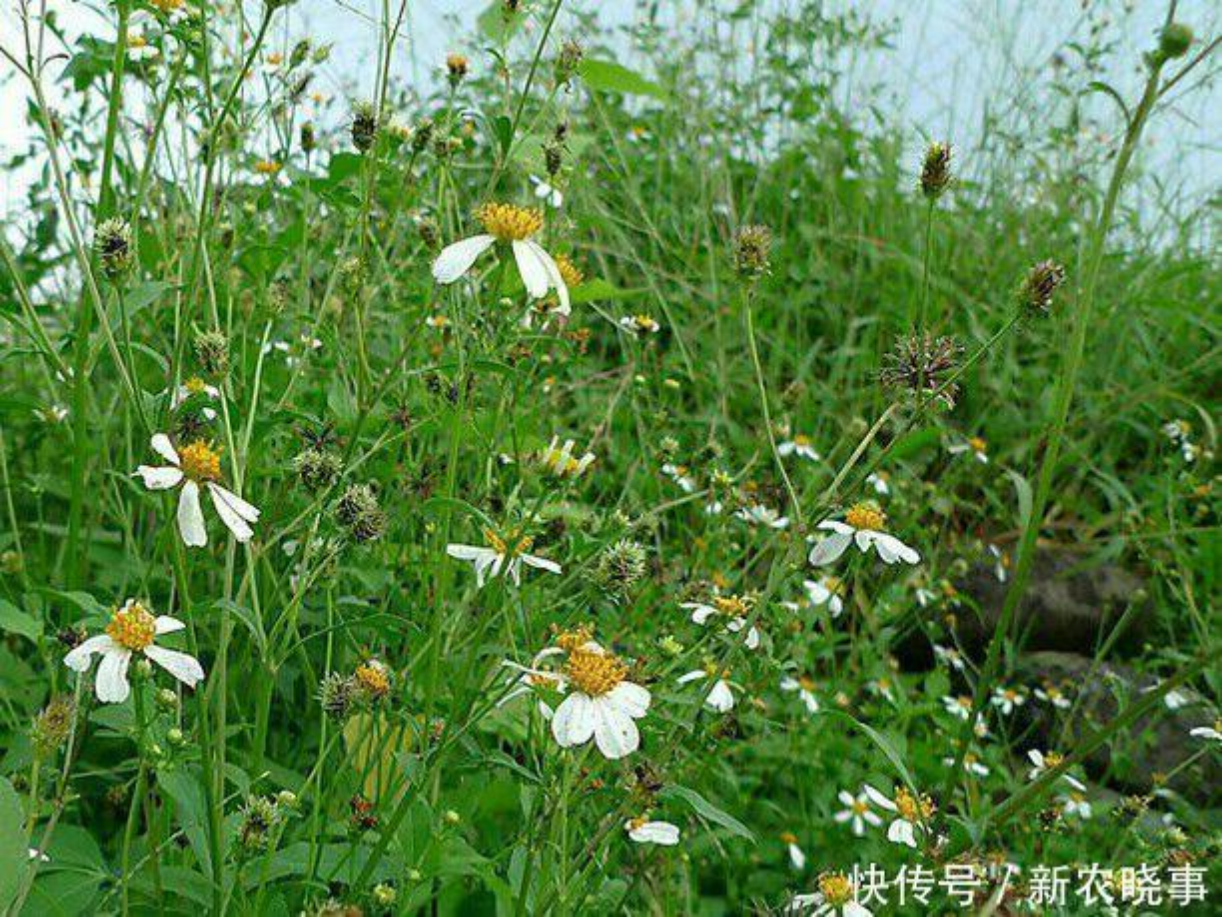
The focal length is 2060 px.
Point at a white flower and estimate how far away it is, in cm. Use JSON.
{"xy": [126, 644], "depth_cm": 50.6}
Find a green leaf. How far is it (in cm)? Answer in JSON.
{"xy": [709, 810], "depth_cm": 50.9}
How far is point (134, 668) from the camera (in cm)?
50.2
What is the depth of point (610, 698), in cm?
50.5
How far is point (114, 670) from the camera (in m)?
0.50
